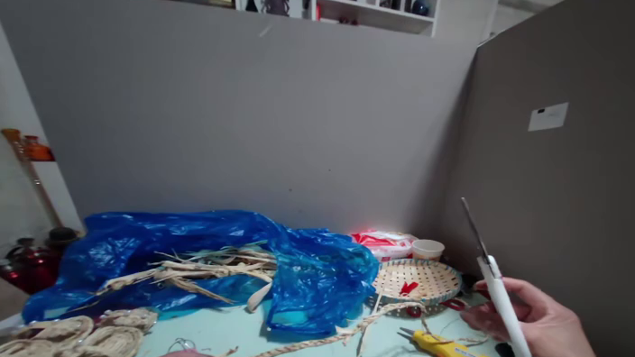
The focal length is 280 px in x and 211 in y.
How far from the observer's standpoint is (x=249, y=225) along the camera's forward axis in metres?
0.54

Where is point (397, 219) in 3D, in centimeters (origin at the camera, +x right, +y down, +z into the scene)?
(19.3, 12.9, 64.8)

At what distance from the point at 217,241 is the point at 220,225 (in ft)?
0.24

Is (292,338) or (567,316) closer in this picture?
(567,316)

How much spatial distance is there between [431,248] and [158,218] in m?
0.54

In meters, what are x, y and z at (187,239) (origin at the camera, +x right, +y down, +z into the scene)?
(-0.255, 0.166, 0.587)

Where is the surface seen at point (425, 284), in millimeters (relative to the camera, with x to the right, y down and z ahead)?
(205, 270, 477)

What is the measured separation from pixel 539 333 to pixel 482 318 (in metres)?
0.04

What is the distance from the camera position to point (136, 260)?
20.41 inches

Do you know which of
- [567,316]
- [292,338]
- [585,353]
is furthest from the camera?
[292,338]

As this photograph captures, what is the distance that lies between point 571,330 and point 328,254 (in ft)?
1.37

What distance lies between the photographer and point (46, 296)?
442 millimetres

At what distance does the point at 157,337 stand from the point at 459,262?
1.836 feet

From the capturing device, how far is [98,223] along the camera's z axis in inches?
21.17

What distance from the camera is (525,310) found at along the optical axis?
21.0 cm

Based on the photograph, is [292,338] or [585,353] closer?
[585,353]

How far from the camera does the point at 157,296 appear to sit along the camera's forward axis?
1.482ft

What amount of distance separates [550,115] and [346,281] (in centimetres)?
44.8

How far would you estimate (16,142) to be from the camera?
5.466ft

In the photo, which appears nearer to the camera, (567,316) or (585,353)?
(585,353)

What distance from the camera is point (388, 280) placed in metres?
0.50

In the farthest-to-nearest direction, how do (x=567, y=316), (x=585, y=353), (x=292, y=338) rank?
(x=292, y=338) > (x=567, y=316) > (x=585, y=353)

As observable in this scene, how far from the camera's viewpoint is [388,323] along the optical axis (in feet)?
1.22
